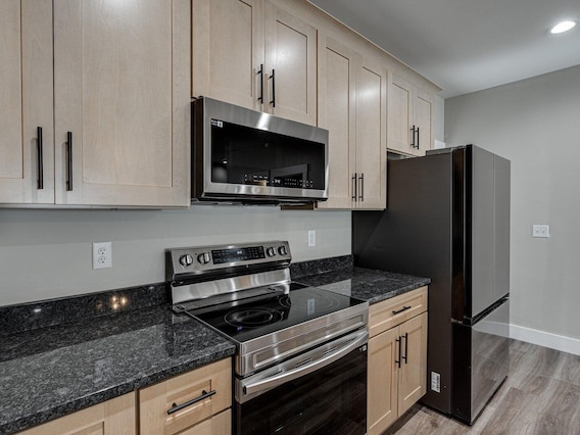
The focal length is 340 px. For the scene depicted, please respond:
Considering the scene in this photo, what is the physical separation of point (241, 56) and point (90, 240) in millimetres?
1025

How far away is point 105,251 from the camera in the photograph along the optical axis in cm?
142

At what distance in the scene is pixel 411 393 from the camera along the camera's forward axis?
2.04m

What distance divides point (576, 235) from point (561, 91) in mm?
1276

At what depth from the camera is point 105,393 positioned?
858mm

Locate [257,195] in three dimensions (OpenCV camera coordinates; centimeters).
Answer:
(-14, -10, 148)

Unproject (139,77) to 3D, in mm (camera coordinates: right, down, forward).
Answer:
(-542, -504, 1204)

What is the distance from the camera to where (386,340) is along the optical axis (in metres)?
1.84

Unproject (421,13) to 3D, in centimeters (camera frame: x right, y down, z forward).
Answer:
(80, -125, 207)

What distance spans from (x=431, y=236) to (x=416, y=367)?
0.81m

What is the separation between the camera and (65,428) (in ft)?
2.69

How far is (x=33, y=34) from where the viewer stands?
978 millimetres

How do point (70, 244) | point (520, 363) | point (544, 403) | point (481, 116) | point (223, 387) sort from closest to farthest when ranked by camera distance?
point (223, 387) → point (70, 244) → point (544, 403) → point (520, 363) → point (481, 116)

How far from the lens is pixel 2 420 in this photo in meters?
0.73

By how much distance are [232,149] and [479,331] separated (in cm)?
183

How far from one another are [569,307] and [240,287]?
3037 millimetres

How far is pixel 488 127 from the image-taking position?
135 inches

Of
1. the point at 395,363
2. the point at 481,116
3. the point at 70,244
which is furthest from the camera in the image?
the point at 481,116

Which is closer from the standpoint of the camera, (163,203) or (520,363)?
(163,203)

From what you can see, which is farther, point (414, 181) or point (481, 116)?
point (481, 116)

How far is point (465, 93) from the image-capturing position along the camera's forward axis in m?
3.56

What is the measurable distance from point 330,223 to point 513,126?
225cm

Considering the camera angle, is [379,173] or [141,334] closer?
[141,334]
